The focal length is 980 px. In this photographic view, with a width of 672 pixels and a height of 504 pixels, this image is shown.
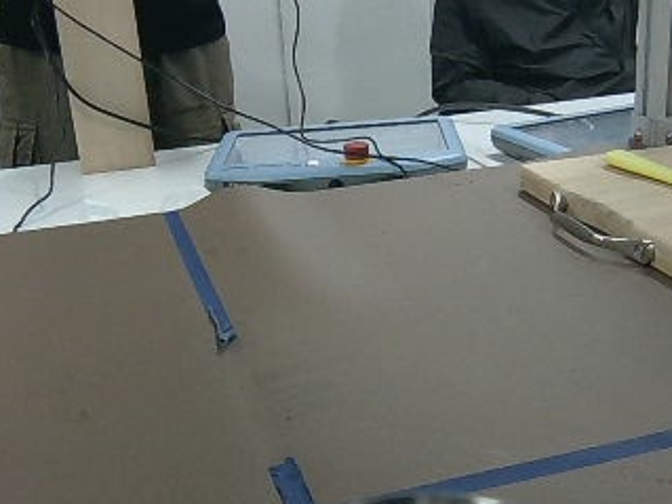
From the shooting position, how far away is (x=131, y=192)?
116.6cm

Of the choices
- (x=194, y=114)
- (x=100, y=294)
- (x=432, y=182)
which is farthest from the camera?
(x=194, y=114)

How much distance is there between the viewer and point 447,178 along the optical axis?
2.390ft

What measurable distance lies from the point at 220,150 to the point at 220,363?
2.556ft

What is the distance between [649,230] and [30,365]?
1.069ft

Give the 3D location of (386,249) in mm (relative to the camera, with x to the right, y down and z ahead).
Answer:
(30, -1, 583)

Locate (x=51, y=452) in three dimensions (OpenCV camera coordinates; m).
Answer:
(-0.111, 0.078, 0.384)

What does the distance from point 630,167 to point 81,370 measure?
1.232ft

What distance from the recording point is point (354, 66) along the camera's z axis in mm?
2687

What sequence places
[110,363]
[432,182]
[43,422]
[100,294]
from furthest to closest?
1. [432,182]
2. [100,294]
3. [110,363]
4. [43,422]

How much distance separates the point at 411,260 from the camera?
1.849 feet

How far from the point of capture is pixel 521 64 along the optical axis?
194.9cm

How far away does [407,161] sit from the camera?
3.561ft

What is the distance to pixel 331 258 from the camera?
0.576m

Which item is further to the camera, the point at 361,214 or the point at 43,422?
the point at 361,214

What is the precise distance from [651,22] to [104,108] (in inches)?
29.10

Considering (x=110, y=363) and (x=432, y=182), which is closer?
(x=110, y=363)

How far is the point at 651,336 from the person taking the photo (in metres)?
0.442

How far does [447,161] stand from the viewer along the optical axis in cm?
109.0

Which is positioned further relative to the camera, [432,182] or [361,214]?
[432,182]

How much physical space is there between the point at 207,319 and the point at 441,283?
0.125 m

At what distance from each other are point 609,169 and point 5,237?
0.405 metres

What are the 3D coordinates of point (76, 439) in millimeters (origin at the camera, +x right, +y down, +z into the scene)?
(-103, 75, 391)
